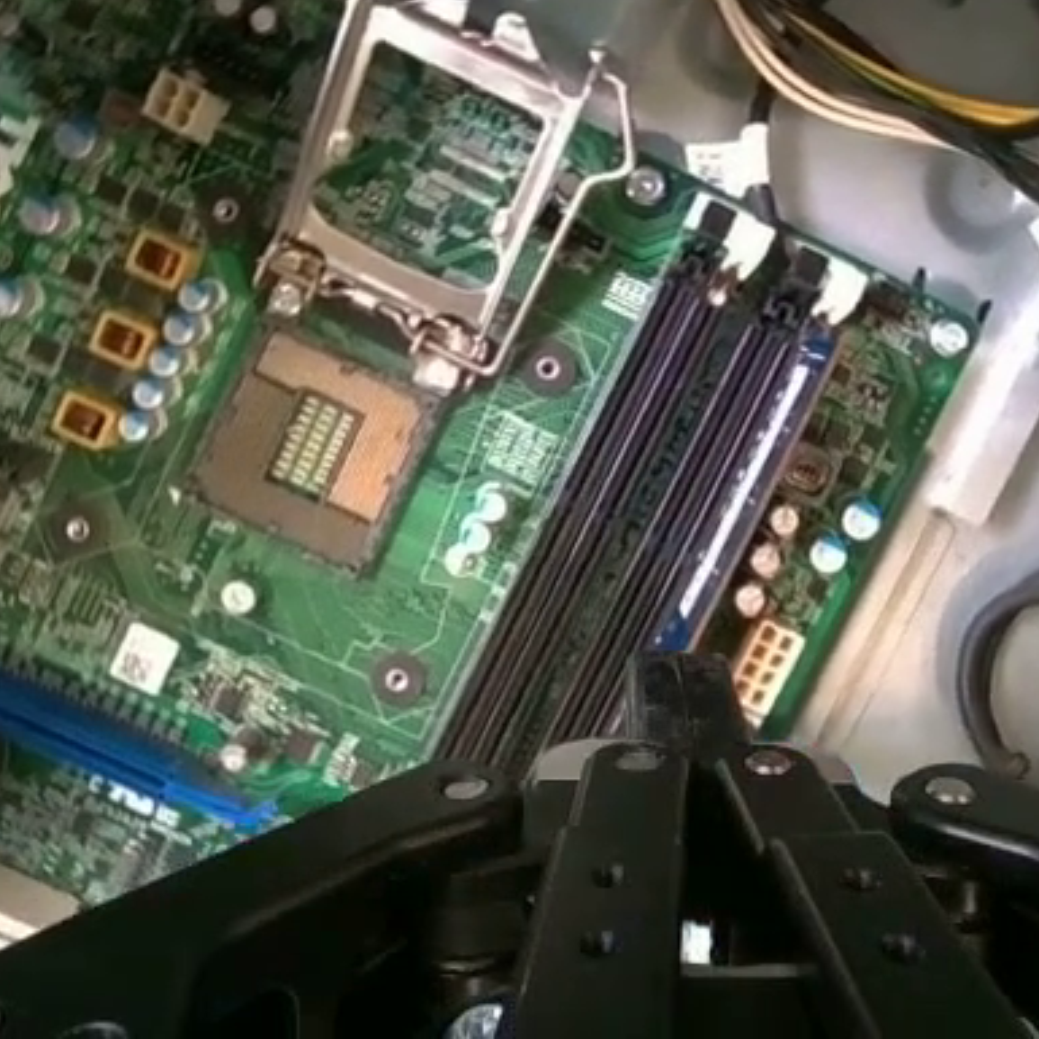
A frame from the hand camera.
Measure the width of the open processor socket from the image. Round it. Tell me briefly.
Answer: Looks like 4cm.
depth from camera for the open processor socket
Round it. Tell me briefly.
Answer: It's 23cm away.
